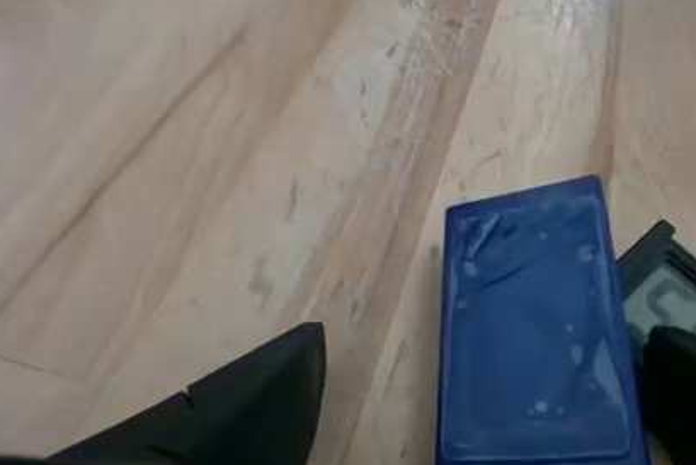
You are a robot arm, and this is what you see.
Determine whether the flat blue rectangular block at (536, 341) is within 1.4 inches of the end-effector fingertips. yes
